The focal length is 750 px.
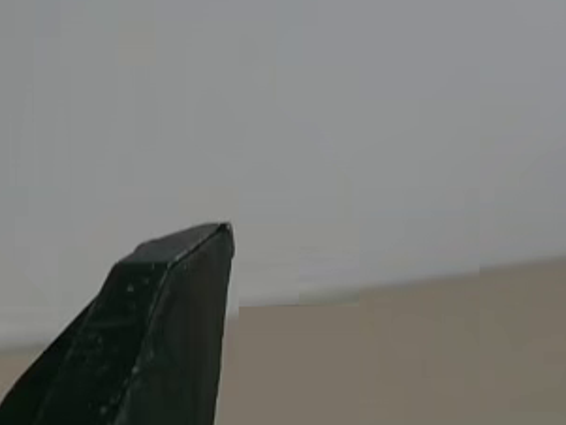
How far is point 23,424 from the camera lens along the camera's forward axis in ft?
0.21

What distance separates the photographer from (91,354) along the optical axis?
2.71 inches

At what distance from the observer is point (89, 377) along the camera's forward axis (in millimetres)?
67

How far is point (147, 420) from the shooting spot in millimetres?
69

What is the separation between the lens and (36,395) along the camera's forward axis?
67 millimetres

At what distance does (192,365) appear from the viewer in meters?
0.08
